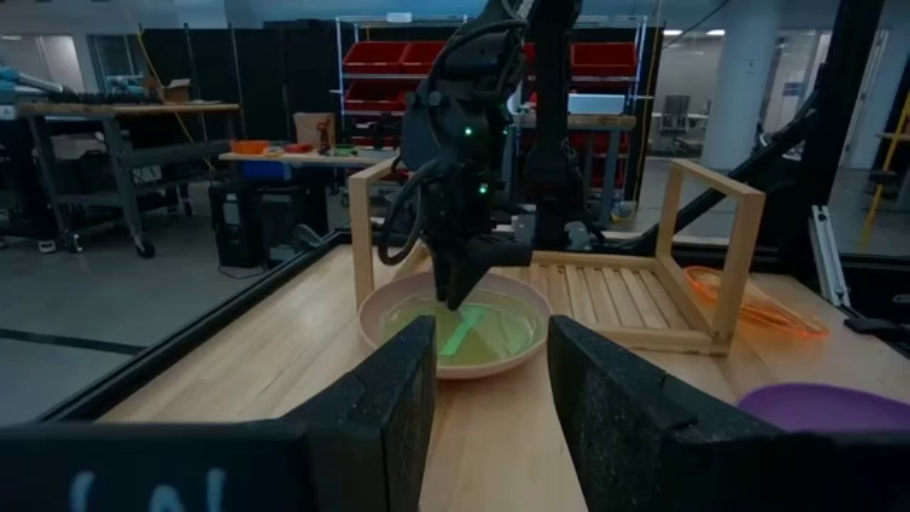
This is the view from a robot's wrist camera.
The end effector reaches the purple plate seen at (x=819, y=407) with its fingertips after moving 0.281 m right, 0.182 m down and 0.210 m forward.
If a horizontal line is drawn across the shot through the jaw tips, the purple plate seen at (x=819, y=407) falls below it.
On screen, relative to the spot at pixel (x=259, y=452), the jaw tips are higher.
